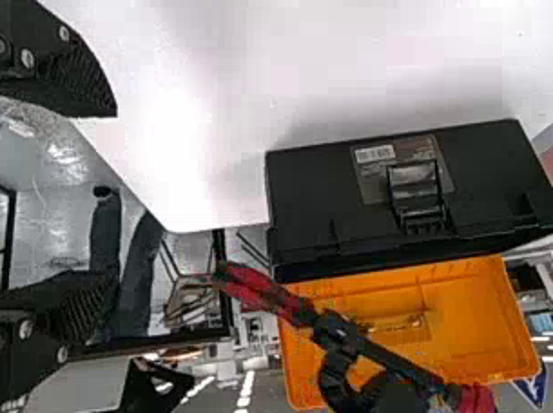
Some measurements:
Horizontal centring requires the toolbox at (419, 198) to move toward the left.
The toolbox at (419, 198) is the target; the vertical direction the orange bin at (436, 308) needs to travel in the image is up.
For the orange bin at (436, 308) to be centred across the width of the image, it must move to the left.
